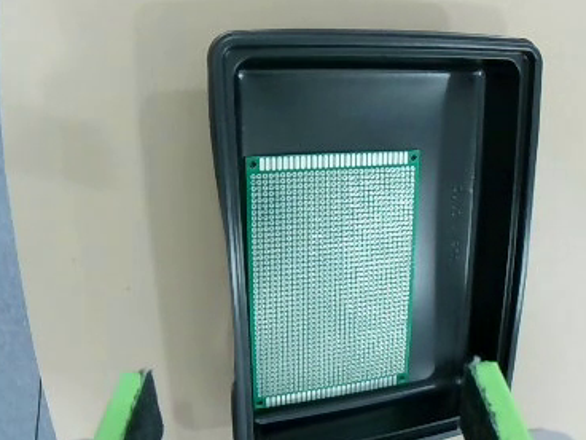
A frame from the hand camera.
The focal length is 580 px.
The distance from the camera to the point at [204, 201] is 23.6 cm.
Measured from the camera, the closer of the point at [137, 432] and the point at [515, 321] is the point at [137, 432].
Measured in 3D, the distance from the point at [400, 432] to the point at [556, 231] is 13.6 cm.
Along the camera's viewing axis, the point at [400, 432] is 25.9 cm out.
From the lens, the point at [556, 231] is about 29.0 cm away.
The camera is separated from the point at [228, 432] by 26.7 cm.
